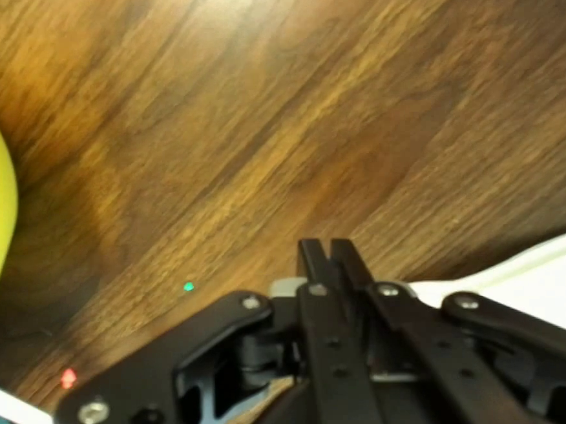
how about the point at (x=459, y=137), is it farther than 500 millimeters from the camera No
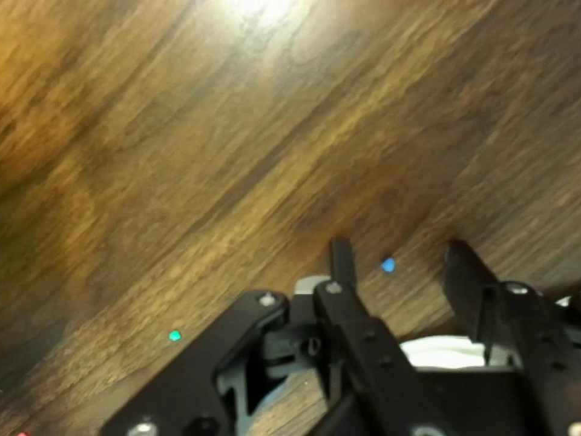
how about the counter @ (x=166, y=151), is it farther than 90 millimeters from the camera Yes
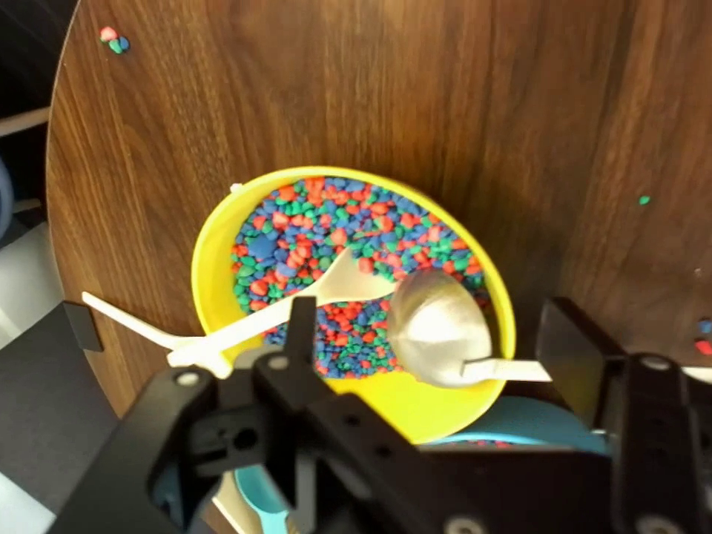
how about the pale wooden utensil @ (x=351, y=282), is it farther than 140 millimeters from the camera Yes
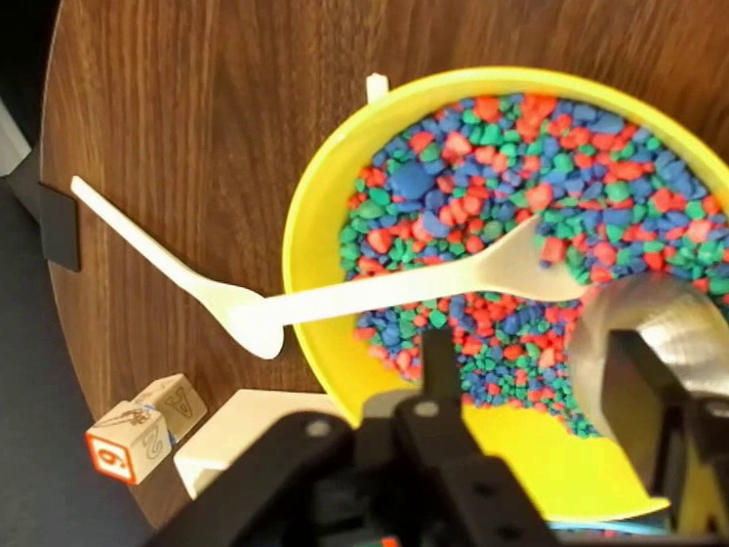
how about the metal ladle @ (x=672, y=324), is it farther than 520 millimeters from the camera No
